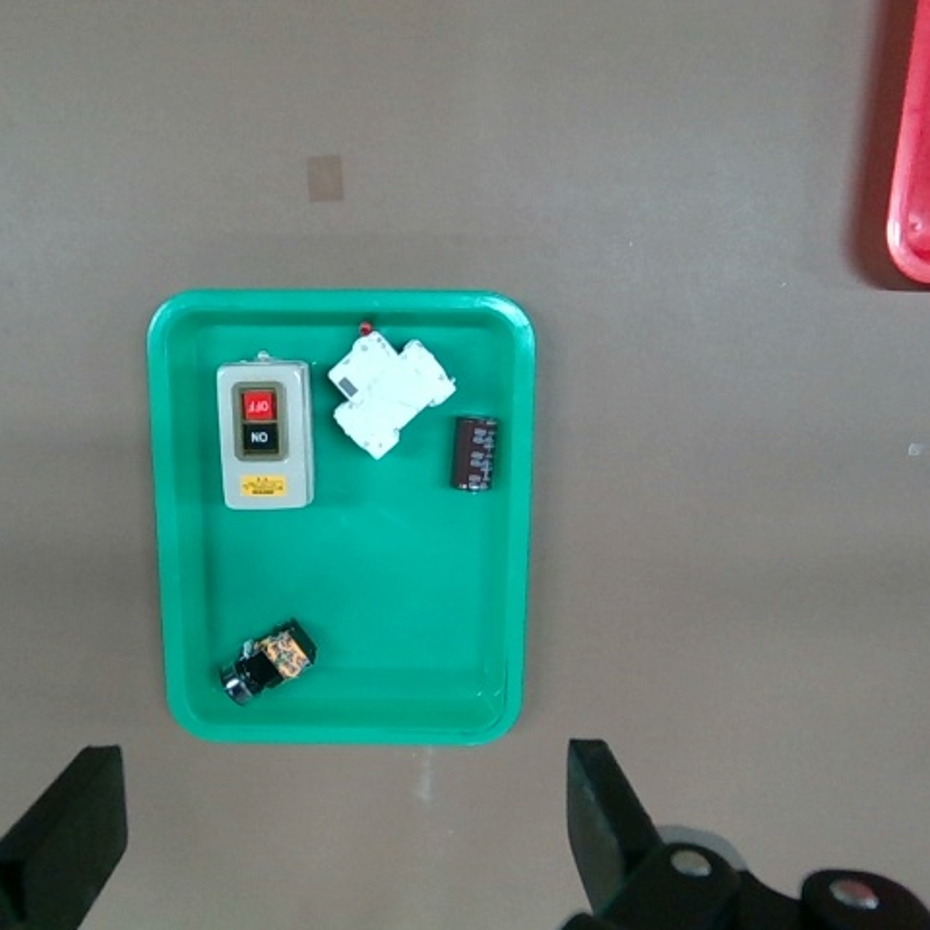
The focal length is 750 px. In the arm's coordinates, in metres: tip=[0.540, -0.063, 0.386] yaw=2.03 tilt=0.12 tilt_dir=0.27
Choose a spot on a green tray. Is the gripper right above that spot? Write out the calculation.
Green tray: pixel (402, 570)
Where the gripper would land: (395, 447)
Error right in the picture ≈ 0.003 m
Error up in the picture ≈ -0.093 m
Picture right, in the arm's axes = (cos(yaw), sin(yaw)) = (cos(2.03), sin(2.03)) = (-0.443, 0.896)
Picture up, in the arm's axes = (-sin(yaw), cos(yaw)) = (-0.896, -0.443)
Move = error right * picture right + error up * picture up = 0.003 * (-0.443, 0.896) + (-0.093) * (-0.896, -0.443) = (0.082, 0.044) m
New position = tip + move = (0.540, -0.063) + (0.082, 0.044) = (0.622, -0.019) m
Distance to move = sqrt(0.082^2 + 0.044^2) = 0.093 m
Lined up (within 0.02 m)? 0.093 >= 0.02, so no
